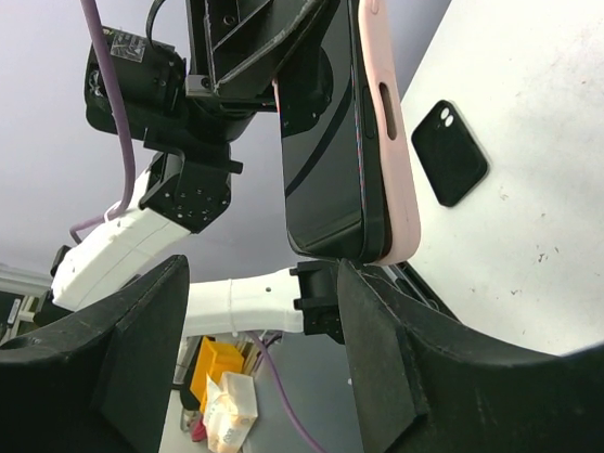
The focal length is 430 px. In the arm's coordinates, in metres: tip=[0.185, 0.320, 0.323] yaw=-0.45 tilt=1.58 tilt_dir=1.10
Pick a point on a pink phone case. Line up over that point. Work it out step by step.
Pink phone case: at (374, 24)
Going straight down, the gripper lands: right of the image
Error right in the image ≈ 0.070 m (measured in the arm's xy plane; from this camera angle, the point appears left of the landing spot)
Error up in the image ≈ 0.052 m
Image right, in the arm's axes = (cos(yaw), sin(yaw)) = (cos(-0.45), sin(-0.45)) = (0.900, -0.435)
Image up, in the arm's axes = (-sin(yaw), cos(yaw)) = (0.435, 0.900)
Move = error right × image right + error up × image up = 0.070 × (0.900, -0.435) + 0.052 × (0.435, 0.900) = (0.086, 0.016) m
Goal = tip + move = (0.185, 0.320) + (0.086, 0.016) = (0.271, 0.336) m
Distance to move = √(0.086² + 0.016²) = 0.087 m
Already lined up (within 0.02 m)? 0.087 ≥ 0.02, so no
